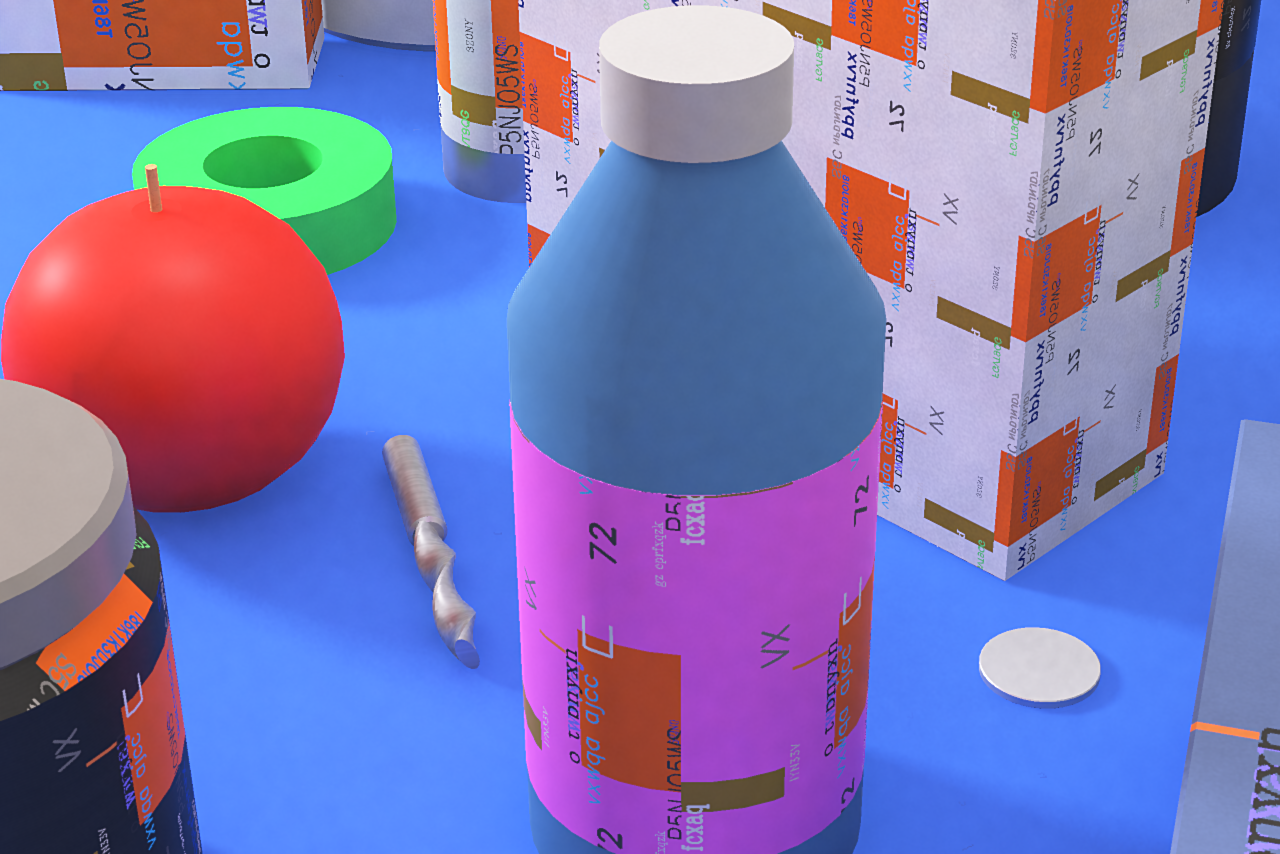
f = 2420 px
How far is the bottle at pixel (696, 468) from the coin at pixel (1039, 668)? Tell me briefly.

Around 13.9 cm, point to point.

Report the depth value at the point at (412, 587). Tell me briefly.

Maybe 51.7 cm.

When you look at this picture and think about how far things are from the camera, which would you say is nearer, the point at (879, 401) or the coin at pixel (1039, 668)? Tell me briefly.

The point at (879, 401), it seems.

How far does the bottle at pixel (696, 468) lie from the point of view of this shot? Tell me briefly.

Roughly 37.7 cm from the viewpoint.

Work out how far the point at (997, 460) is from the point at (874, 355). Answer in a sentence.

The distance is about 12.3 cm.

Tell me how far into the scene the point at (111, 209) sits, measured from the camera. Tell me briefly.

Depth: 52.0 cm.

